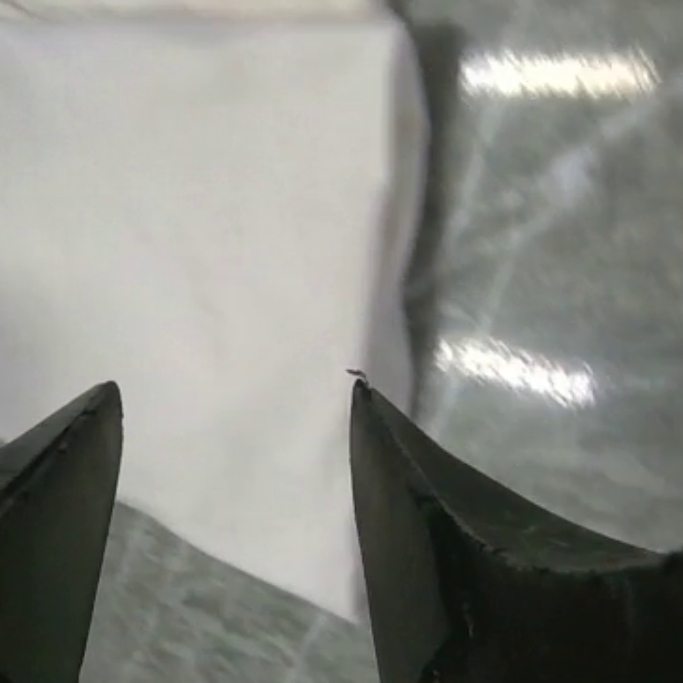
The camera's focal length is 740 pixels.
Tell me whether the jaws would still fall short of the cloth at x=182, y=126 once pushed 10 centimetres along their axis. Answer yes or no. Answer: Yes
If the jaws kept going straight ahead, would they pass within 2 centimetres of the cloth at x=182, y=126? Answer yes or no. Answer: No
